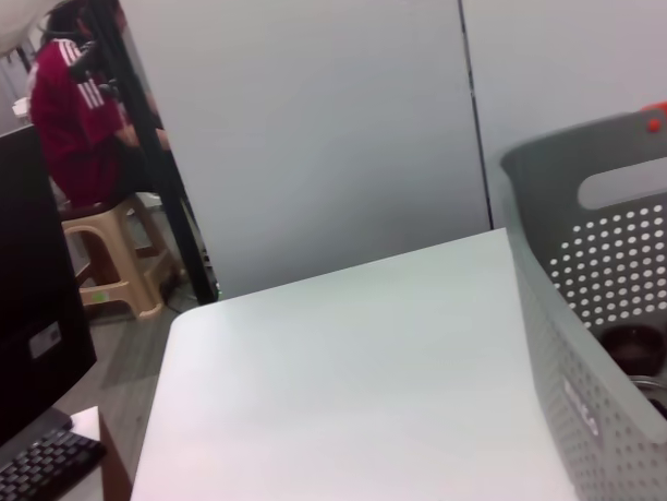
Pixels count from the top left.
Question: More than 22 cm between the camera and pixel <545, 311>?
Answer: Yes

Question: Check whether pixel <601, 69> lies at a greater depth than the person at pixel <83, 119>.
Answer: No

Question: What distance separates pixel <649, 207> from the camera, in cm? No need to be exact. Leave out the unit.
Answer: 48

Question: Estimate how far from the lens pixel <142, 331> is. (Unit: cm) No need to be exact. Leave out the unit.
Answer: 234

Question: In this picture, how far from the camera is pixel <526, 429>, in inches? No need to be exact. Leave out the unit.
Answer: 19

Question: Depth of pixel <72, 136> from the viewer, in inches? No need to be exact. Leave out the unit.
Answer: 86

